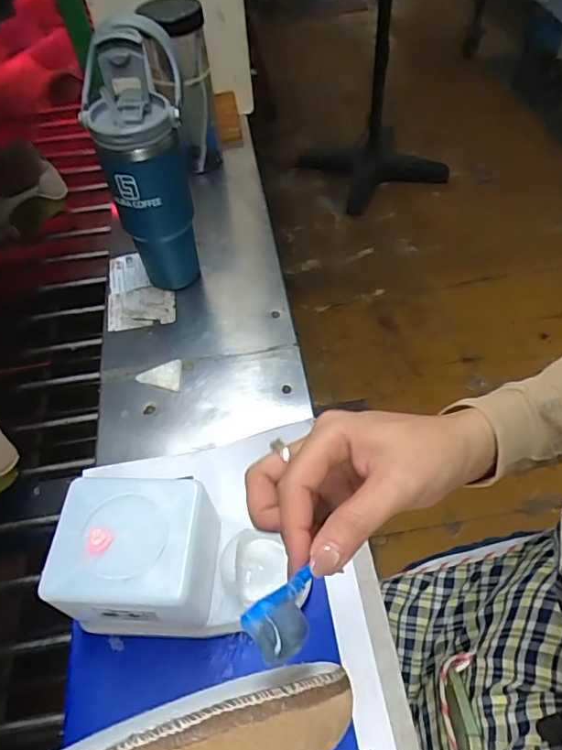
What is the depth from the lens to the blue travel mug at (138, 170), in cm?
58.7
